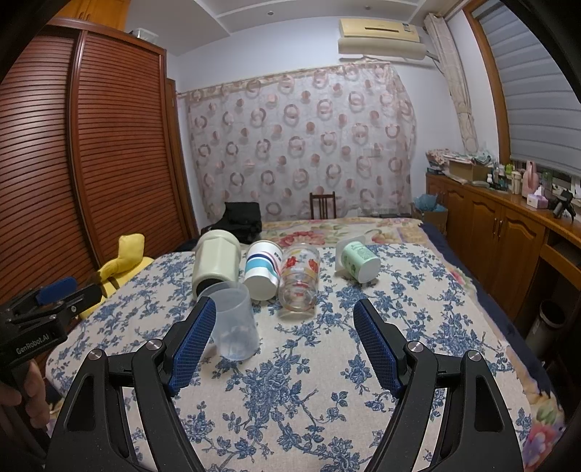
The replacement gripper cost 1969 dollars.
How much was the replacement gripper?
The replacement gripper cost 1969 dollars.
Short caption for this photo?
Cups on a floral bedspread
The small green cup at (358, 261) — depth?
Around 0.33 metres
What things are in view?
Several cups, a patterned bedspread, a curtain, wooden cabinets, an air conditioner and black and blue grippers.
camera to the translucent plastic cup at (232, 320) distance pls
Around 0.21 metres
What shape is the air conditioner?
Long and boxy
